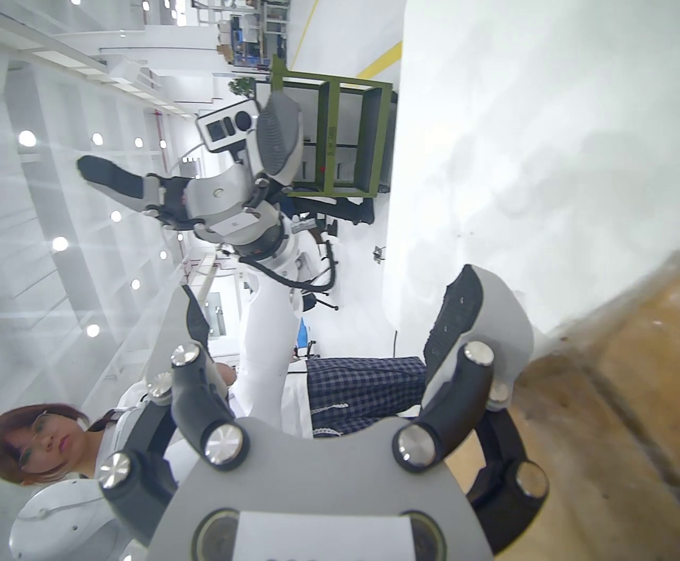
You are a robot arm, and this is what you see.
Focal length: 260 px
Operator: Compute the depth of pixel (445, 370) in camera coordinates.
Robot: 0.077 m, roughly.
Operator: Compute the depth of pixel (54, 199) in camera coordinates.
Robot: 3.356 m, roughly.
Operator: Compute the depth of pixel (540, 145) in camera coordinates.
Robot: 0.196 m, roughly.
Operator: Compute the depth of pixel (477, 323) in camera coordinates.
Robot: 0.078 m, roughly.
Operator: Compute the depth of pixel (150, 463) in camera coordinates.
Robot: 0.061 m, roughly.
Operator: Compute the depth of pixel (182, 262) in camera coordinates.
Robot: 5.955 m, roughly.
